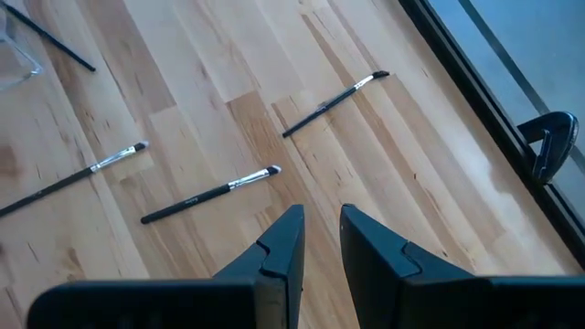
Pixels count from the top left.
Q1. Look at the thin brush at (124, 153): is the makeup brush at (271, 170) to its left or its right in the photo?
[A] right
[B] left
A1. A

Q2. Toward the thin brush at (124, 153): must the dark handle at (222, 190) shift left or right in the frame?
[A] left
[B] right
A2. A

Q3. Is advancing the gripper 0.32m too little to take its fingertips up to the thin brush at (124, 153)?
[A] Yes
[B] No
A3. B

